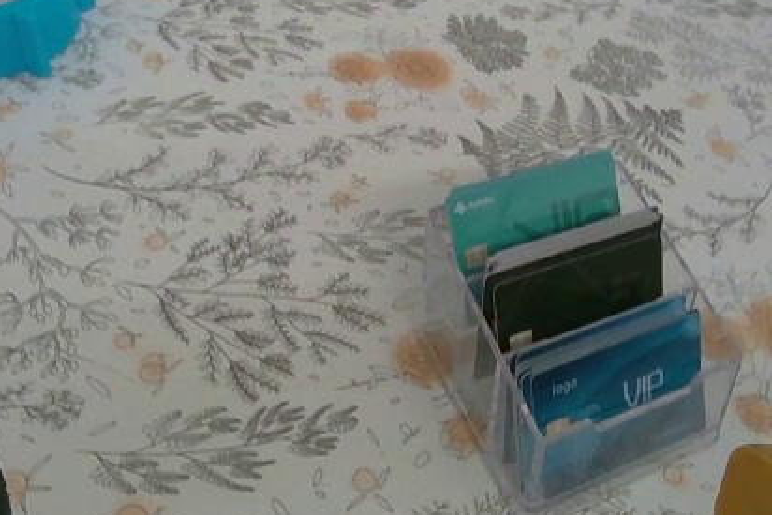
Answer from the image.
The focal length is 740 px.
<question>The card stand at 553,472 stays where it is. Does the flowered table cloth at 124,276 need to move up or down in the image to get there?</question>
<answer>down</answer>
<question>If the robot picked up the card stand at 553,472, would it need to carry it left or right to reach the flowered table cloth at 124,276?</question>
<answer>left</answer>
